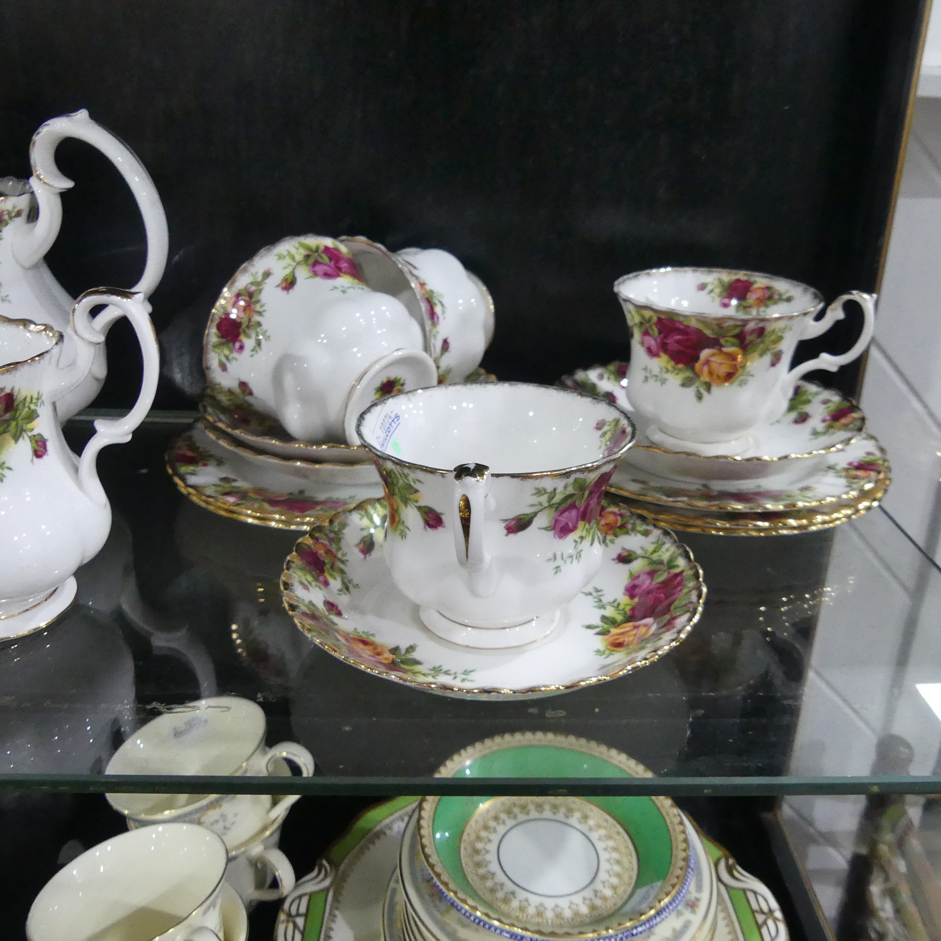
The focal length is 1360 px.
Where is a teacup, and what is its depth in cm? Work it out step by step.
Location: (493, 503)
Edges: (478, 646), (508, 382)
Span in pixels = √((508 - 478)² + (646 - 382)²) = 266 px
Physical span ≈ 9.6 cm
Depth = focal length · physical span / span in pixels = 1360 · 9.6 / 266 = 49.1 cm
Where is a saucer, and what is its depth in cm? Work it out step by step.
Location: (552, 664)
Edges: (285, 604), (695, 615)
Span in pixels = √((695 - 285)² + (615 - 604)²) = 410 px
Physical span ≈ 15.4 cm
Depth = focal length · physical span / span in pixels = 1360 · 15.4 / 410 = 51.1 cm
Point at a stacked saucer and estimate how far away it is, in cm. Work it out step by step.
Location: (754, 478)
Edges: (627, 458), (889, 475)
Span in pixels = √((889 - 627)² + (475 - 458)²) = 263 px
Physical span ≈ 11.6 cm
Depth = focal length · physical span / span in pixels = 1360 · 11.6 / 263 = 60.0 cm
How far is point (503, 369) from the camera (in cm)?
69.4
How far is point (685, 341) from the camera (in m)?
0.586
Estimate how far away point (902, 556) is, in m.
0.584
